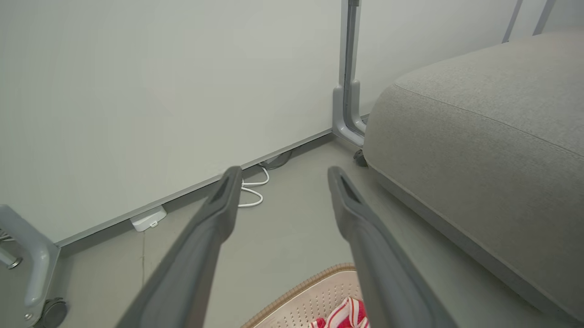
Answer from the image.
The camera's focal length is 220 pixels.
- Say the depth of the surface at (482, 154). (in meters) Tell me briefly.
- In camera coordinates, the surface at (482, 154) has a depth of 0.354 m.
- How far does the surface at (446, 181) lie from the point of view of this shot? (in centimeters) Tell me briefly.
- In this image, the depth of the surface at (446, 181) is roughly 42.0 cm.
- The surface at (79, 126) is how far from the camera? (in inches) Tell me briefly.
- The camera is separated from the surface at (79, 126) by 18.2 in.
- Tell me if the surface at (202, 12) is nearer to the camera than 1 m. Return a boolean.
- true
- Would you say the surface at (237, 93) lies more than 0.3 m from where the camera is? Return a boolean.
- true
